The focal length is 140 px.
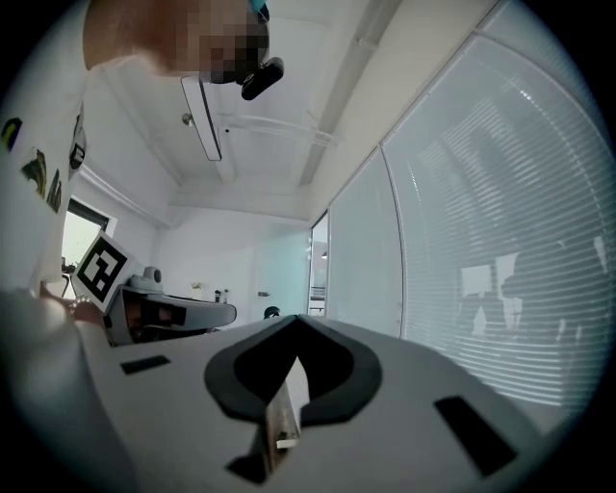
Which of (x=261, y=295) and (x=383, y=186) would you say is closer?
(x=383, y=186)

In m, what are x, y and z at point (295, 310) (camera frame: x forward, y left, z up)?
(2.632, 0.203, -1.232)

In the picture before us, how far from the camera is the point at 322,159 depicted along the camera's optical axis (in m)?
2.62

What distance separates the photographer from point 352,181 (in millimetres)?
1517

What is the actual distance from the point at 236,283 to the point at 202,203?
6.237 feet

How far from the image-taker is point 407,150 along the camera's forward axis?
2.519 feet

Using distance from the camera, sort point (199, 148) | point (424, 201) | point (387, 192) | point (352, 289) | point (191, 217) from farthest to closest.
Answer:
point (191, 217)
point (199, 148)
point (352, 289)
point (387, 192)
point (424, 201)

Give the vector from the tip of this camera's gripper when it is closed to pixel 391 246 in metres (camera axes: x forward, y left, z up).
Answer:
(0.802, -0.591, 0.046)

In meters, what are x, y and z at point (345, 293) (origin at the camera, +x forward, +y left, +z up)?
(1.429, -0.405, -0.487)

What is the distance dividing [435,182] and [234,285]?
298.9 centimetres

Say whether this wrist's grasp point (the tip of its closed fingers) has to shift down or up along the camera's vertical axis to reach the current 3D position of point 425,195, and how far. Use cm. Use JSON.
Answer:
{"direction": "up", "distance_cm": 33.4}

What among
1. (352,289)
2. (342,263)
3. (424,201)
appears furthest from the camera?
(342,263)

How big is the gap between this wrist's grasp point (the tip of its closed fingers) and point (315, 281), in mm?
2818

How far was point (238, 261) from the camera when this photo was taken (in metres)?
2.62

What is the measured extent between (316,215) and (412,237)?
2.11m

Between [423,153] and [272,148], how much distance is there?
8.537ft

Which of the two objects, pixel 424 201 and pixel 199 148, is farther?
pixel 199 148

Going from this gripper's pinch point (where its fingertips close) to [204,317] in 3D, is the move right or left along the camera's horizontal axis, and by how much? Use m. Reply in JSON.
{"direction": "left", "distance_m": 0.098}

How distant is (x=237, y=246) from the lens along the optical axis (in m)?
2.67

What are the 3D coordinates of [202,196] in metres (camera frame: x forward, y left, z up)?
(2.762, 2.298, 1.095)

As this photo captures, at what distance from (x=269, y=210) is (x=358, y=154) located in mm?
2165

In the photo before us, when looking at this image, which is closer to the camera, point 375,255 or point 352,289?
point 375,255

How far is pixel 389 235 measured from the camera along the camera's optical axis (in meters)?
0.93

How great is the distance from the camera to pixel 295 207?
3204mm

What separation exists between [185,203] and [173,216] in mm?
382

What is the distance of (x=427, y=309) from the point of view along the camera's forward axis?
1.876 feet

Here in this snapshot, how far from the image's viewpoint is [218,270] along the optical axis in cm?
249.3
